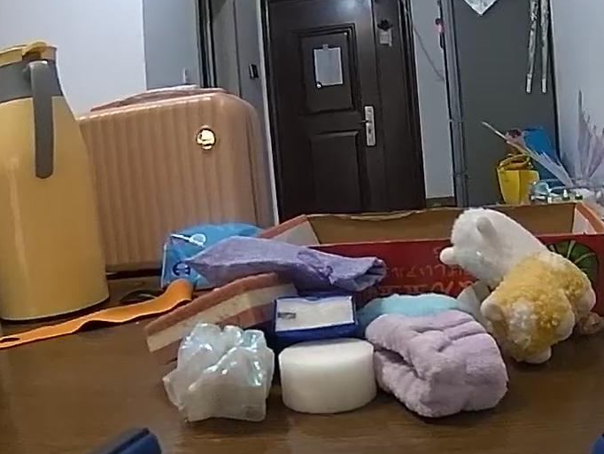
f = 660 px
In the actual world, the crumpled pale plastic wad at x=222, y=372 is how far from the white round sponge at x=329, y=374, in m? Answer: 0.063 m
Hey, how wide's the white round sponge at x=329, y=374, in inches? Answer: 2.2 in
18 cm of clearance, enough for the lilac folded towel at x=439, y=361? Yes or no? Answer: yes
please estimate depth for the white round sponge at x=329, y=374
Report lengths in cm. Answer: 38.7 cm
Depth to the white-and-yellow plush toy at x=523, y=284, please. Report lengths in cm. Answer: 43.8 cm
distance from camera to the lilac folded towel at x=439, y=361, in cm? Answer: 36.1 cm
